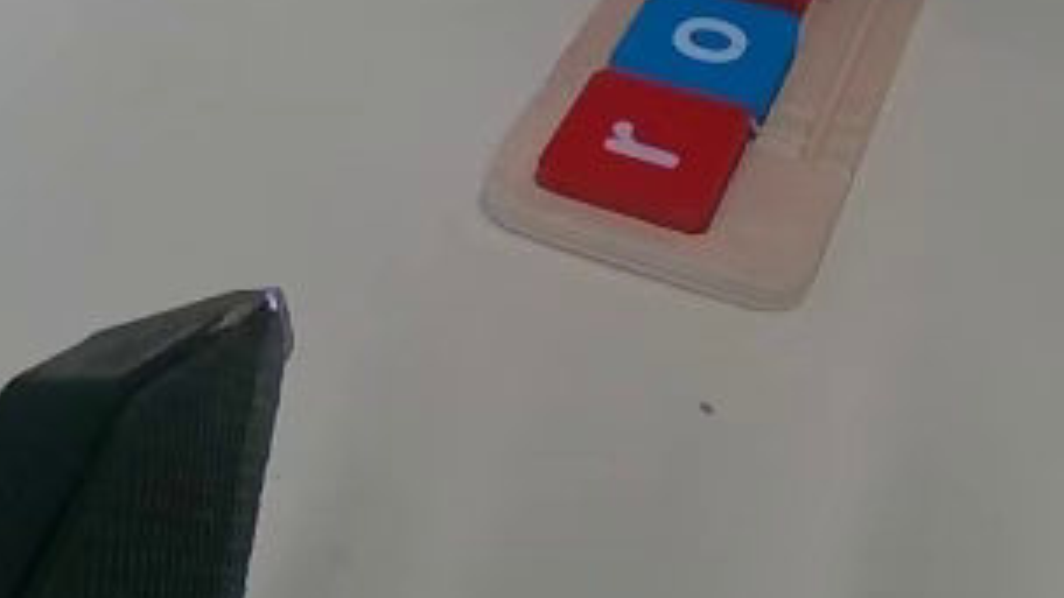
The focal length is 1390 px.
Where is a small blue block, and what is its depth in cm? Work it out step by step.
Pixel: (694, 40)
Opposite edges: (637, 17), (785, 72)
Size in pixels = sqrt((785 - 637)^2 + (72 - 17)^2) = 158 px
Physical size: about 3.2 cm
Depth = focal length * physical size / size in pixels = 1390 * 3.2 / 158 = 28.2 cm
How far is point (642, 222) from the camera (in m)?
0.247
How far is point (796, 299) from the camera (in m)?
0.238
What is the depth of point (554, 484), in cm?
21.1
